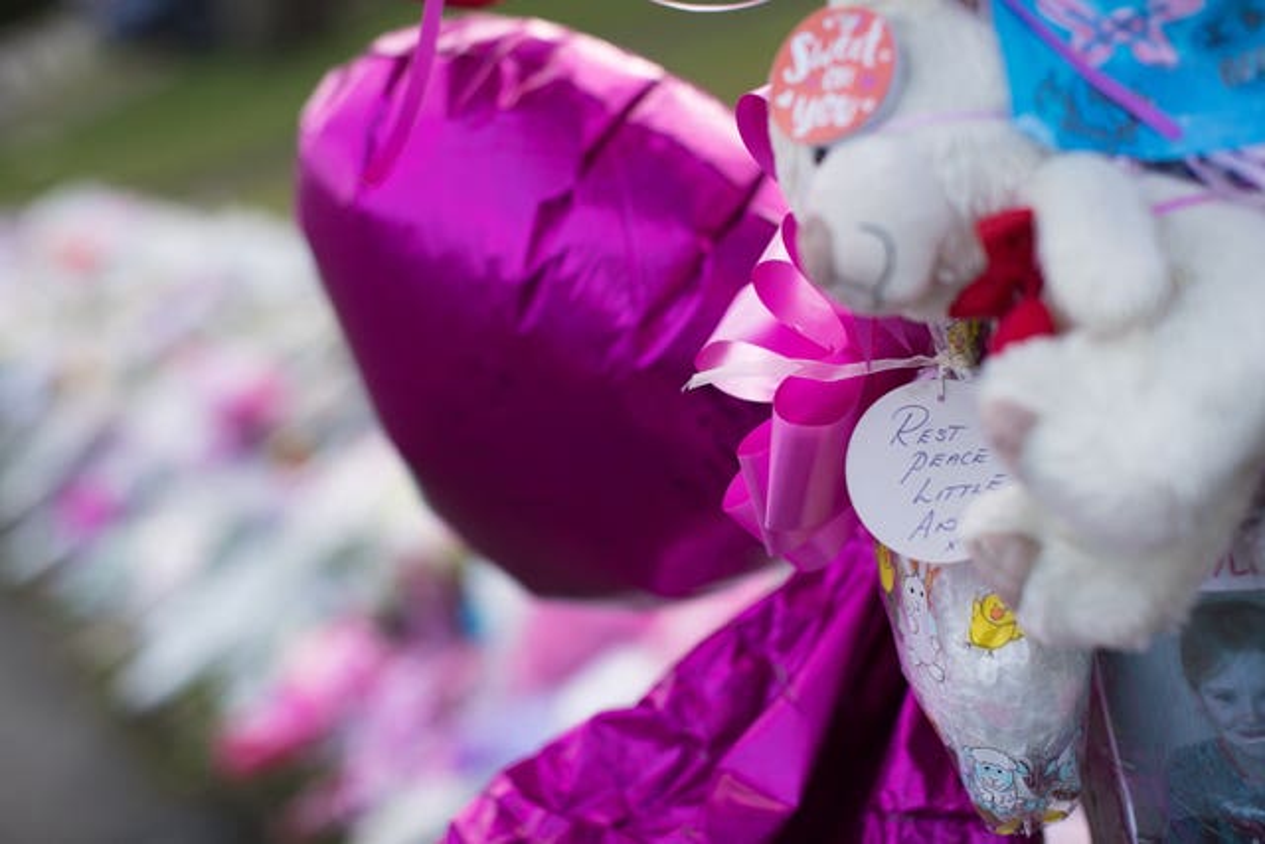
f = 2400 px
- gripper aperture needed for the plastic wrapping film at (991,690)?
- 6.8 centimeters
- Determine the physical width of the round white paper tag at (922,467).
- 7.4 centimeters
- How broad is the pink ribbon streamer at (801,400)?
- 10.4 centimeters
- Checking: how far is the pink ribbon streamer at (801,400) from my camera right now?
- 103.3 centimeters
